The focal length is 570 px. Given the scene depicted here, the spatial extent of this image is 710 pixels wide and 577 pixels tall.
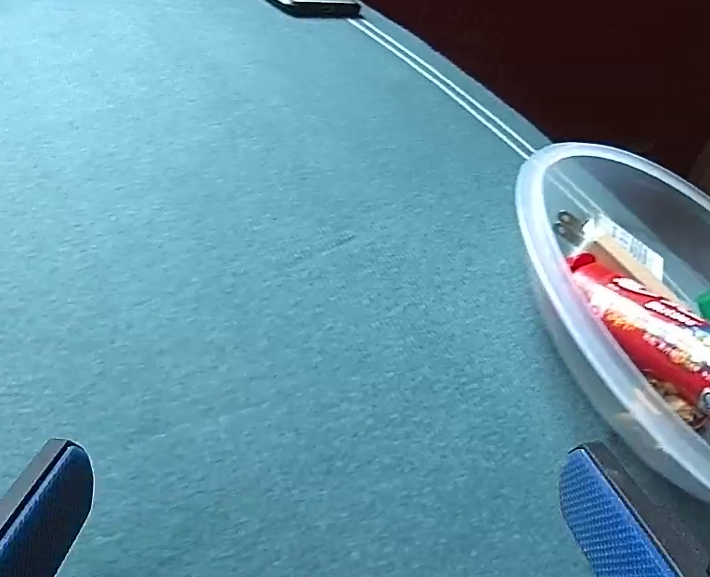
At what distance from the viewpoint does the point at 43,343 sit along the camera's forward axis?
0.148 m

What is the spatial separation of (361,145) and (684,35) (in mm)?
1102

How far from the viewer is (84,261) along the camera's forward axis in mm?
174

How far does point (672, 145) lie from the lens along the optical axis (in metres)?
1.389

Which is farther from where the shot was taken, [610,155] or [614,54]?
[614,54]

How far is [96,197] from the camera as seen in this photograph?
19.5 centimetres

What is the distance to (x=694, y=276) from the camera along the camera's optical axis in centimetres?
29.7

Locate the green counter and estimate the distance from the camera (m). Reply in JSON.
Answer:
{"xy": [155, 244], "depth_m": 0.189}

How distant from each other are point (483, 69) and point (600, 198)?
16.30 inches

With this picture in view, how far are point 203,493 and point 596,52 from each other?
90.5 cm

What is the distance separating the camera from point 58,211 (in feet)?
0.605

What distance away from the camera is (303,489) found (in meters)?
0.145

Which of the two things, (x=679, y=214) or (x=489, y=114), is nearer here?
(x=679, y=214)

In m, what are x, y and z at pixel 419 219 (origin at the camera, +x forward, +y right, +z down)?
(0.245, 0.028, -0.030)

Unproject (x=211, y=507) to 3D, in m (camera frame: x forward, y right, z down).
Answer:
(0.133, -0.036, 0.055)

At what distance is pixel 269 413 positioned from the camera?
158mm

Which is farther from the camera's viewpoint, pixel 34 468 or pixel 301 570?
pixel 301 570

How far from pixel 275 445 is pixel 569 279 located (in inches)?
4.33
